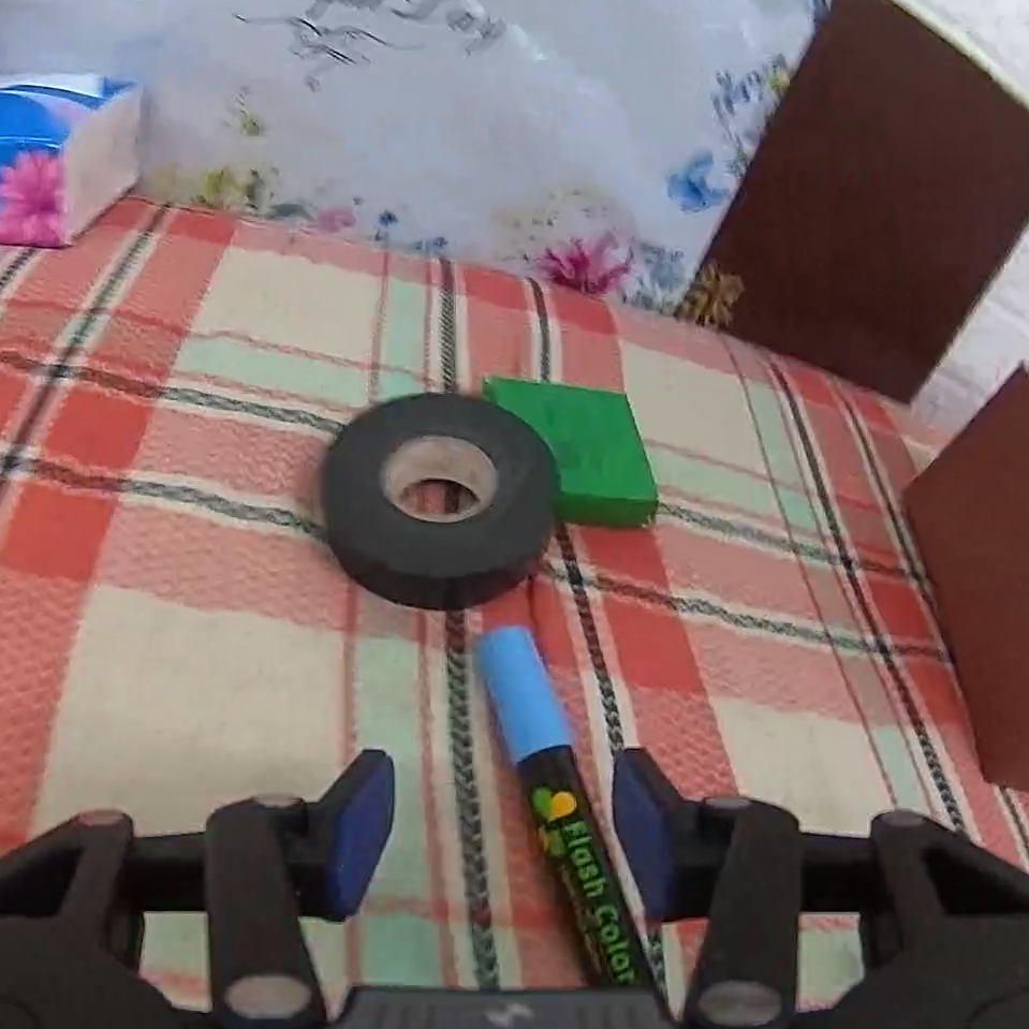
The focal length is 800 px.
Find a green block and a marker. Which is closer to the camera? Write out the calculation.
Green block: at (591, 436), depth ≈ 30.1 cm
Marker: at (520, 692), depth ≈ 21.8 cm
Depths: 21.8 < 30.1
Closer to the camera: marker
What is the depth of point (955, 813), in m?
0.270
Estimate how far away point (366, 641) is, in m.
0.229
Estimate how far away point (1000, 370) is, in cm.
53.1
